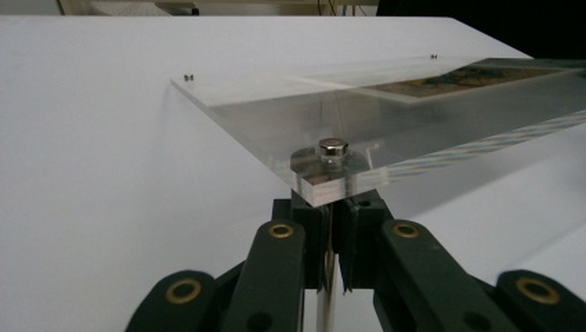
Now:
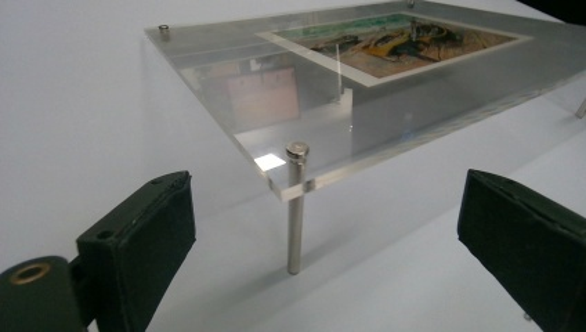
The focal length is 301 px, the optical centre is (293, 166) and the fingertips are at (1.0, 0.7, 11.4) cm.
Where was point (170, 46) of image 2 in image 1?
[195, 89]
